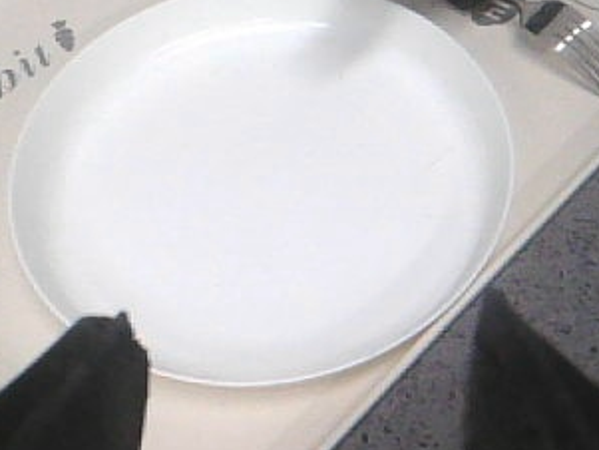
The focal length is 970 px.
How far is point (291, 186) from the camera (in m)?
0.37
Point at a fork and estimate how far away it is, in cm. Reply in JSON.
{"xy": [558, 28], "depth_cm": 40.3}
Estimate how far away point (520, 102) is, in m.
0.39
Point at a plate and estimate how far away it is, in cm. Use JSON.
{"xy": [267, 172], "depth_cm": 37.3}
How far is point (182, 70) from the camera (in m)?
0.41
